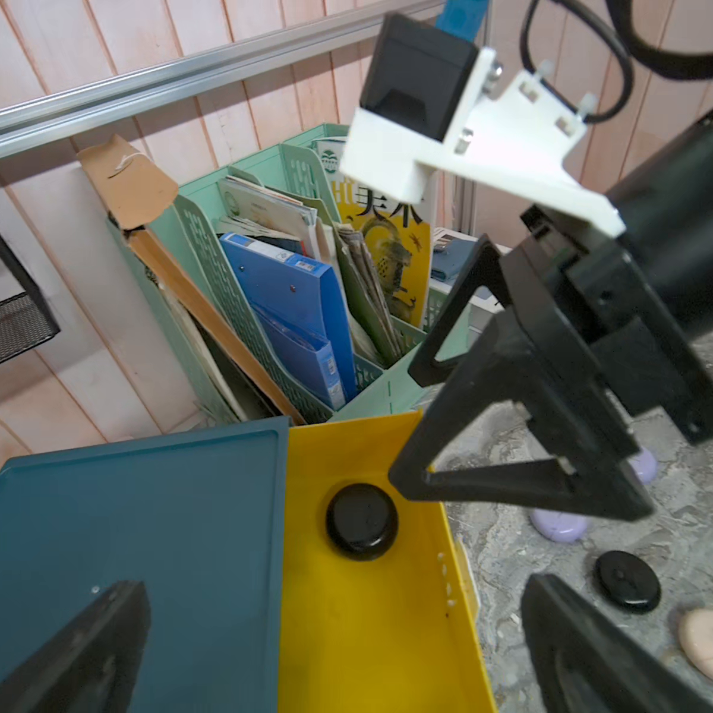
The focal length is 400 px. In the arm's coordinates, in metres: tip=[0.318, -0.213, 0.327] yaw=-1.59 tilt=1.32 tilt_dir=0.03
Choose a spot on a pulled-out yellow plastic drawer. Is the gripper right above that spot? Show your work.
Pulled-out yellow plastic drawer: pixel (378, 622)
Going straight down, the gripper lands at: (377, 692)
Offset right in the image ~ -0.003 m
Offset up in the image ~ 0.042 m
Image right, in the arm's axes = (cos(yaw), sin(yaw)) = (cos(-1.59), sin(-1.59)) = (-0.019, -1.000)
Image up, in the arm's axes = (-sin(yaw), cos(yaw)) = (1.000, -0.019)
Move = offset right * image right + offset up * image up = -0.003 * (-0.019, -1.000) + 0.042 * (1.000, -0.019) = (0.042, 0.002) m
Goal = tip + move = (0.318, -0.213) + (0.042, 0.002) = (0.360, -0.211) m
Distance to move = sqrt(0.042**2 + 0.002**2) = 0.042 m
Lined up (within 0.02 m)? 0.042 >= 0.02, so no
